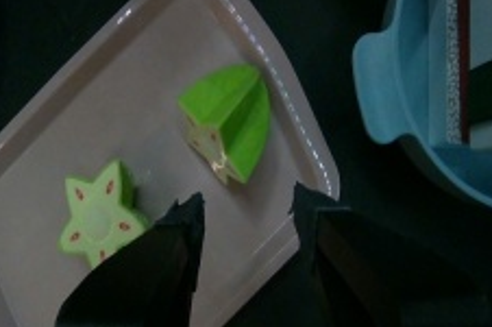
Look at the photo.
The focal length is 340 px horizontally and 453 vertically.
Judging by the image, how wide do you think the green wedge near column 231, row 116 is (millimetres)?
Just about 47 mm.
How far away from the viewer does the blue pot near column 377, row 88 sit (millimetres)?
Its depth is about 153 mm.
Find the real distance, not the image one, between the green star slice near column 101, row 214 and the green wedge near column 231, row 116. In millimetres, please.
76 mm
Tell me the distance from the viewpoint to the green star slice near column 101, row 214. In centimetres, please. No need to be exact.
17 cm, roughly.
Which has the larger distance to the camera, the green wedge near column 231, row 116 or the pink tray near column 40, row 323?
I'd go with the pink tray.
